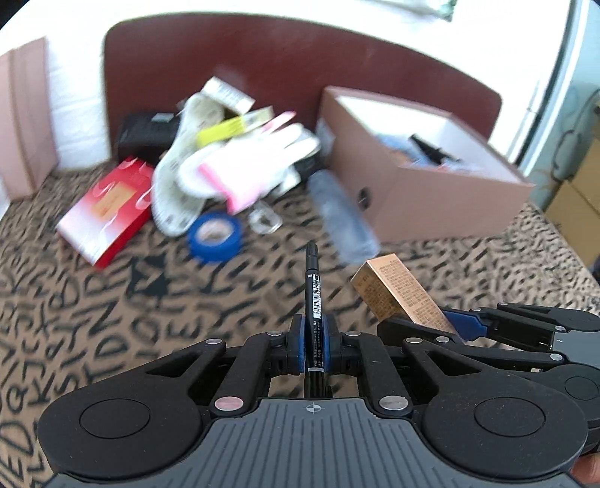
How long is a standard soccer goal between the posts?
About 7.32 metres (8 yards)
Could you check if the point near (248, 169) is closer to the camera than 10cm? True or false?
false
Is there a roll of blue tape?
Yes, a roll of blue tape is lying on the patterned surface.
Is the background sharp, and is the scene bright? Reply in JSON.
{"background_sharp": false, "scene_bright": true}
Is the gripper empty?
No, it is holding a black pen or marker.
